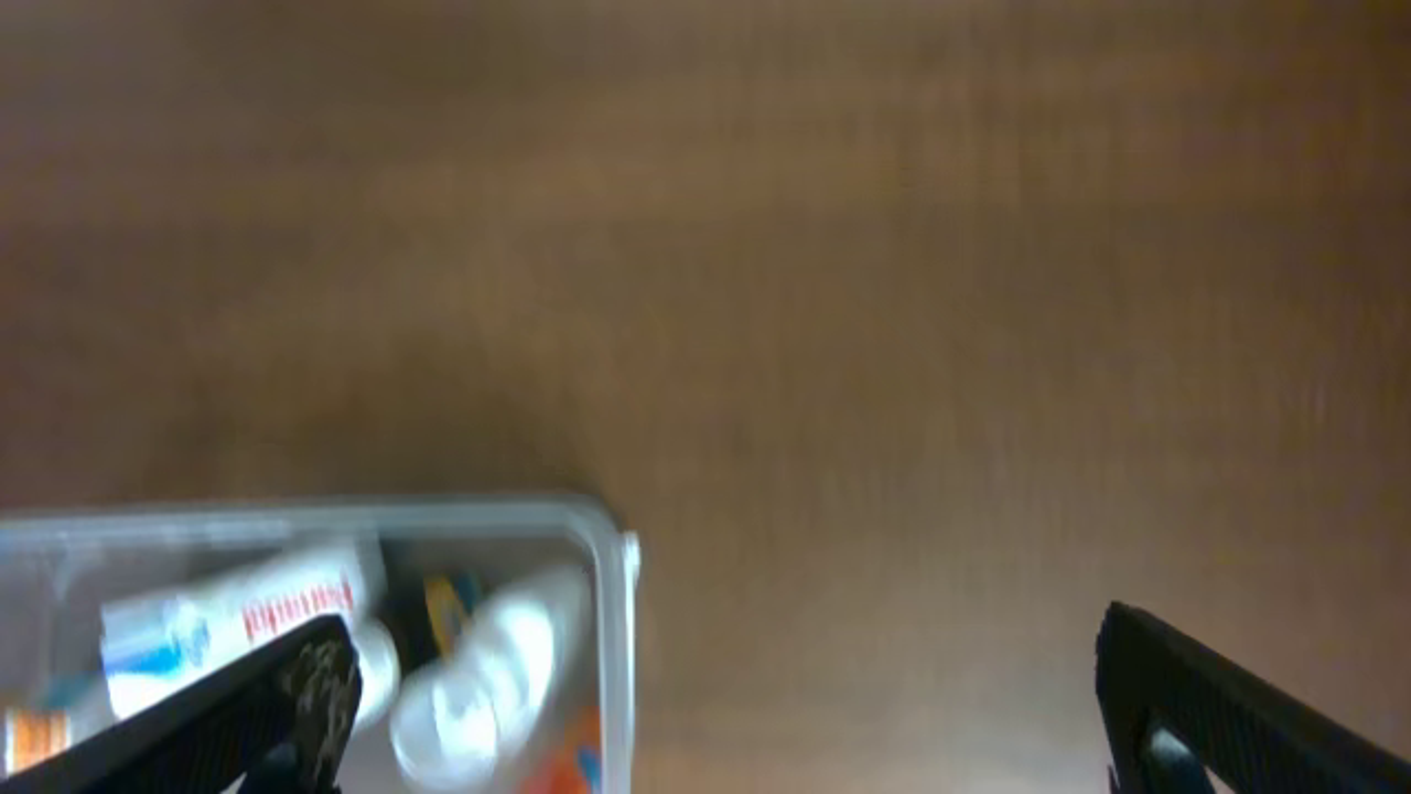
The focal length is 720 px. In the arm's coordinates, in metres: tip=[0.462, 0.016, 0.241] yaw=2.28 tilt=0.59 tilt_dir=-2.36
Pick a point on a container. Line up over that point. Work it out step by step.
Container: at (80, 561)
Where the gripper would land: (724, 553)
Gap right in the picture: about -0.324 m
Gap up in the picture: about -0.008 m
Picture right, in the arm's axes = (cos(yaw), sin(yaw)) = (cos(2.28), sin(2.28)) = (-0.651, 0.759)
Picture up, in the arm's axes = (-sin(yaw), cos(yaw)) = (-0.759, -0.651)
Move = gap right * picture right + gap up * picture up = -0.324 * (-0.651, 0.759) + (-0.008) * (-0.759, -0.651) = (0.217, -0.241) m
Goal = tip + move = (0.462, 0.016) + (0.217, -0.241) = (0.679, -0.225) m
Length of the move = sqrt(0.217^2 + (-0.241)^2) = 0.324 m
Lined up before the move (within 0.02 m)? 0.324 >= 0.02, so no
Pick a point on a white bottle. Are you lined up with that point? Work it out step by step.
White bottle: at (472, 702)
Where the gripper would land: (724, 553)
Gap right in the picture: about -0.073 m
Gap up in the picture: about -0.037 m
Picture right, in the arm's axes = (cos(yaw), sin(yaw)) = (cos(2.28), sin(2.28)) = (-0.651, 0.759)
Picture up, in the arm's axes = (-sin(yaw), cos(yaw)) = (-0.759, -0.651)
Move = gap right * picture right + gap up * picture up = -0.073 * (-0.651, 0.759) + (-0.037) * (-0.759, -0.651) = (0.076, -0.031) m
Goal = tip + move = (0.462, 0.016) + (0.076, -0.031) = (0.538, -0.015) m
Length of the move = sqrt(0.076^2 + (-0.031)^2) = 0.082 m
Lined up (within 0.02 m)? 0.082 >= 0.02, so no
